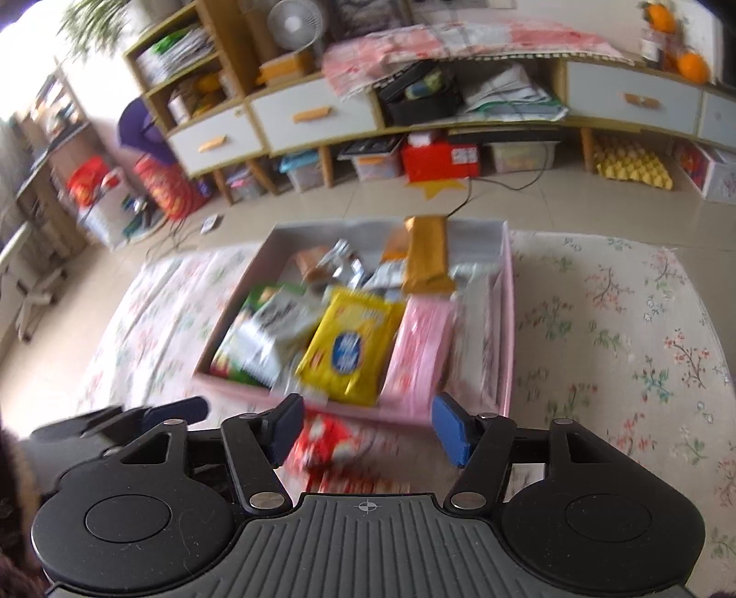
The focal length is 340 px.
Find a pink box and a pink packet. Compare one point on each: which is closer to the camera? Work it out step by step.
Pink box: pixel (474, 239), depth ≈ 32.0 cm
Pink packet: pixel (425, 330), depth ≈ 23.6 cm
Comparison: 23.6 < 32.0
Closer to the camera: pink packet
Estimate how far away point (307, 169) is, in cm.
110.1
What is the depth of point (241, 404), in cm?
28.5
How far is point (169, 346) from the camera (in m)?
0.366
